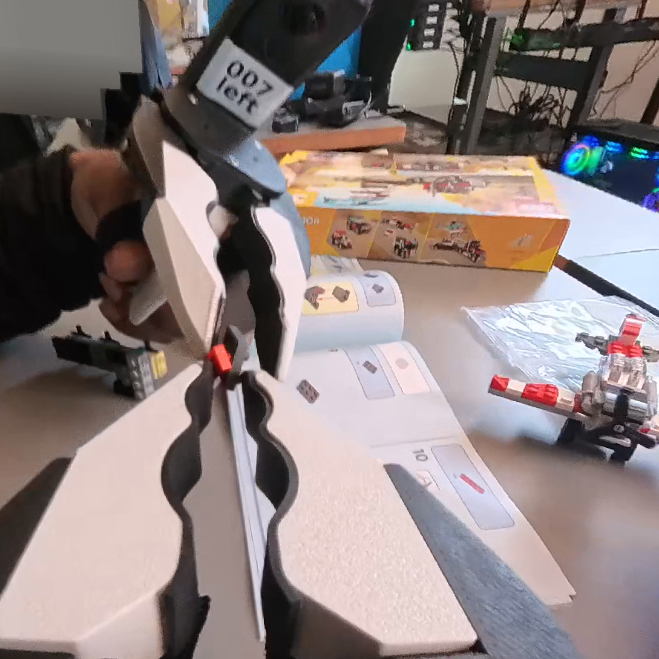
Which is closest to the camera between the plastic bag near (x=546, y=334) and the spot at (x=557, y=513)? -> spot at (x=557, y=513)
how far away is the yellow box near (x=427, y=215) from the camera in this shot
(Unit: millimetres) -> 464
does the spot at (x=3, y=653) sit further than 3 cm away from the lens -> yes
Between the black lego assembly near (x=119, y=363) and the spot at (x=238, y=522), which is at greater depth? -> black lego assembly near (x=119, y=363)
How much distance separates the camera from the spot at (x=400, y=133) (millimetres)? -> 1185
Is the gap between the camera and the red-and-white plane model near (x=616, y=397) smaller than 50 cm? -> yes
